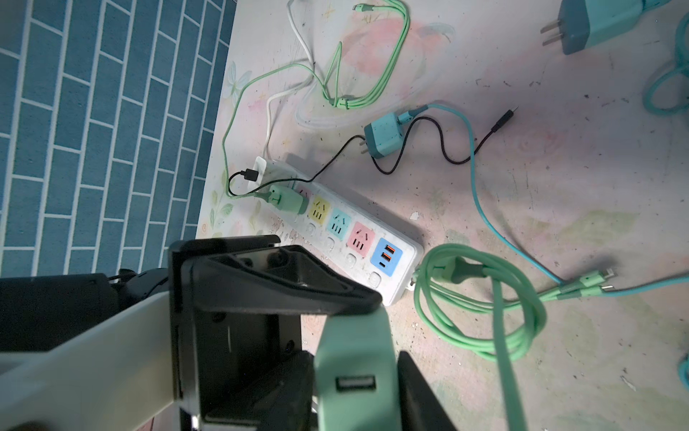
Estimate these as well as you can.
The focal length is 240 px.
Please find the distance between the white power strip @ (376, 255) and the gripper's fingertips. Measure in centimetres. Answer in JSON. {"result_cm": 21.4}
